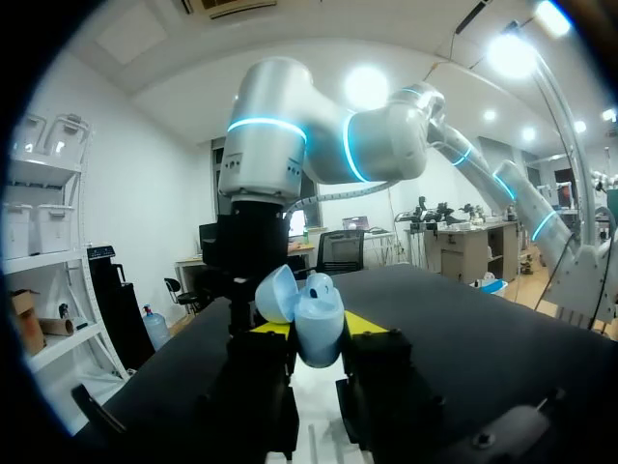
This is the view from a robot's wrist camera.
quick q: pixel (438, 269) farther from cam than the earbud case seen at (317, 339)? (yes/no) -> yes
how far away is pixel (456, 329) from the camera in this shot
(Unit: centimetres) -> around 23.6 cm
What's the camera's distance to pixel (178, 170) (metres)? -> around 2.148 m
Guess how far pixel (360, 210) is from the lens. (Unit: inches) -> around 110.2 in
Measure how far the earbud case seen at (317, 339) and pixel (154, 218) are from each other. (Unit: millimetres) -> around 2405 mm
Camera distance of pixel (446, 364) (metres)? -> around 0.170 m
